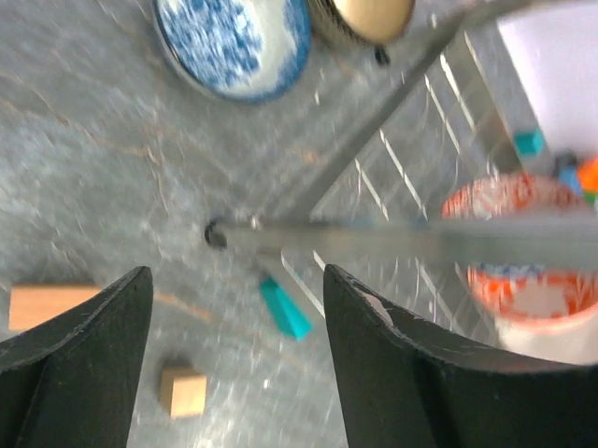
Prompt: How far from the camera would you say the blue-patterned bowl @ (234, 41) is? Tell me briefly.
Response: Around 31.2 cm.

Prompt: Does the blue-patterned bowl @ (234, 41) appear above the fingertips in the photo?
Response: Yes.

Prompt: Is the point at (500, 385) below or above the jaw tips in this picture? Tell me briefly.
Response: The point at (500, 385) appears below the jaw tips in the picture.

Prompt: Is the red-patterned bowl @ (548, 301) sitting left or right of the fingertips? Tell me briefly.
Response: Right, as far as I can tell.

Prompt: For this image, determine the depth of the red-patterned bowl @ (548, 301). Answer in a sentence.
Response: The depth is 40.9 cm.

